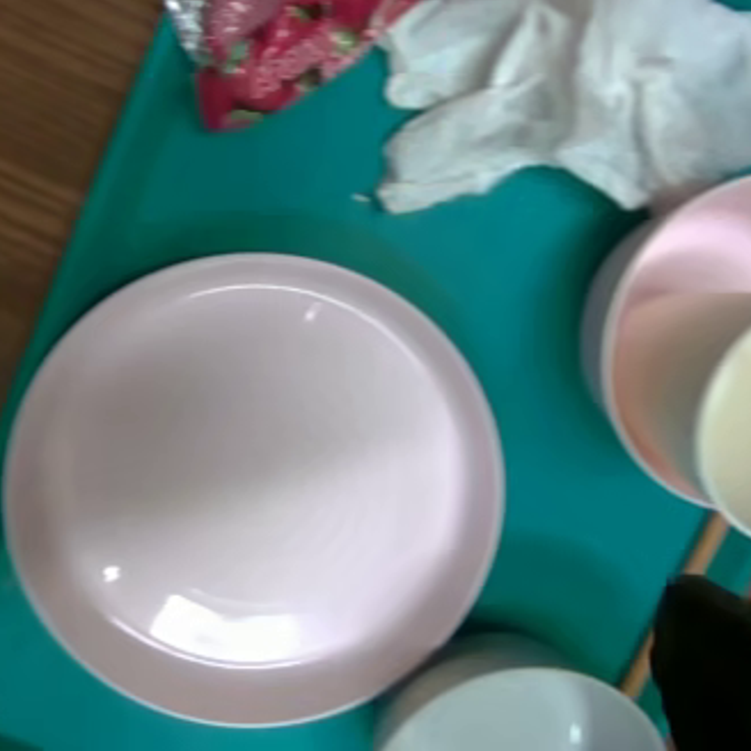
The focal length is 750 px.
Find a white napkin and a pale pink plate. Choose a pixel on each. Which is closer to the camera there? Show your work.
White napkin: pixel (578, 65), depth ≈ 25.4 cm
Pale pink plate: pixel (257, 461), depth ≈ 29.7 cm
Comparison: 25.4 < 29.7
Closer: white napkin
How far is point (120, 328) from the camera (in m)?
0.275
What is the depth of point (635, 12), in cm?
26.0
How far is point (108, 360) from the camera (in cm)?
28.0
